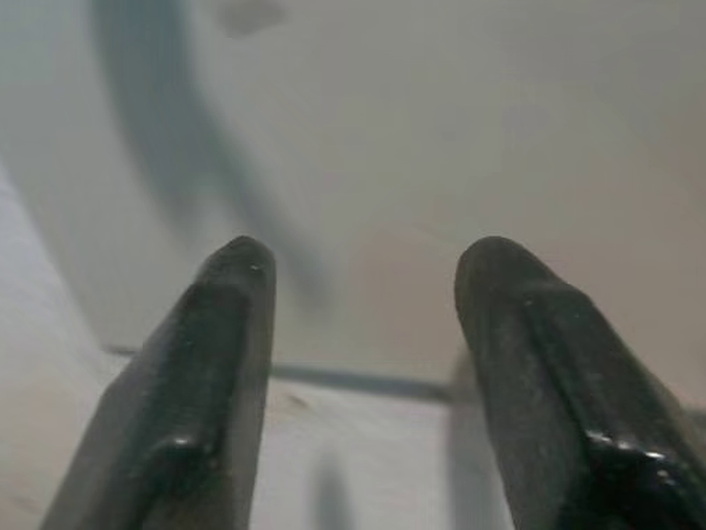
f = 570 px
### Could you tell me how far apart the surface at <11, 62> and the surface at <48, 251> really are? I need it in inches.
roughly 2.9 inches

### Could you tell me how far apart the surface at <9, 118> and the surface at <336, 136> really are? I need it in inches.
roughly 4.4 inches

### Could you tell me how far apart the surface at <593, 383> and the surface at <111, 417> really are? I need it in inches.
roughly 2.1 inches

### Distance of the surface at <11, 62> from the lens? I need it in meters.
roughly 0.148 meters

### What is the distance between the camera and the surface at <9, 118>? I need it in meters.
roughly 0.163 meters

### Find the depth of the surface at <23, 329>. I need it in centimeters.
roughly 25.0 centimeters

